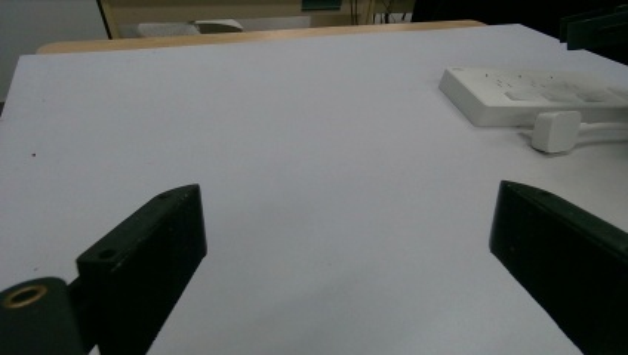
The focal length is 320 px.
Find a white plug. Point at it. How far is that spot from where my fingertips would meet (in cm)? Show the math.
Where the fingertips would meet: pixel (341, 199), depth ≈ 11.4 cm
White plug: pixel (557, 130), depth ≈ 28.2 cm
Forward = object depth - fingertip depth = 28.2 - 11.4 = 16.8 cm
Right of the fingertips ≈ 20.6 cm
Down from the fingertips ≈ -4.9 cm
Straight-line distance = √(forward² + right² + down²) = √(16.8² + 20.6² + (-4.9)²) = 27.0 cm
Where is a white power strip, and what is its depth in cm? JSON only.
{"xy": [533, 92], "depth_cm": 33.5}
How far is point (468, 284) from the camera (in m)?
0.182
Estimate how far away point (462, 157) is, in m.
0.277
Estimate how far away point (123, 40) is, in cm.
42.4
